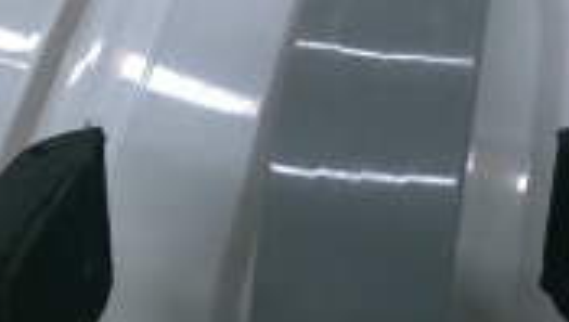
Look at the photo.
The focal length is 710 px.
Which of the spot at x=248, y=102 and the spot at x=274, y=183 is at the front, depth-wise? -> the spot at x=274, y=183
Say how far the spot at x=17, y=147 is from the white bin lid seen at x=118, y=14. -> 3.4cm
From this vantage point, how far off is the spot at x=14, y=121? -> 13.1cm
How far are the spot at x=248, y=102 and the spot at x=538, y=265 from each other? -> 6.1cm
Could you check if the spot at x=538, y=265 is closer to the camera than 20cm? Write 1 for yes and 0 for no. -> 1
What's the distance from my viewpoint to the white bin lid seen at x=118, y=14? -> 14.4cm
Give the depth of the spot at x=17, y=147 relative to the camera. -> 13.1cm
